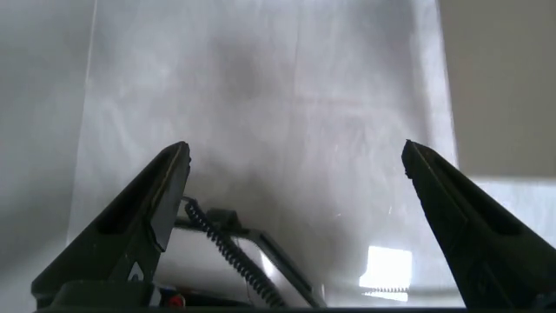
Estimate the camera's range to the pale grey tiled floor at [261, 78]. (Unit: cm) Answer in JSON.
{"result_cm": 66.0}
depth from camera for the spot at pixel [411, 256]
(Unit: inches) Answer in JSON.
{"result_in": 23.1}
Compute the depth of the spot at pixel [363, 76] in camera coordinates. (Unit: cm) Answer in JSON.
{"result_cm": 60.7}
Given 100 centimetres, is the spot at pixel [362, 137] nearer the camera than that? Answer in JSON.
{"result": true}
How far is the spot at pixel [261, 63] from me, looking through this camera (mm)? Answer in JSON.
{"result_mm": 660}
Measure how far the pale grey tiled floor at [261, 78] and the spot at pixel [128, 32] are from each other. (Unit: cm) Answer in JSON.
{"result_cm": 37.7}
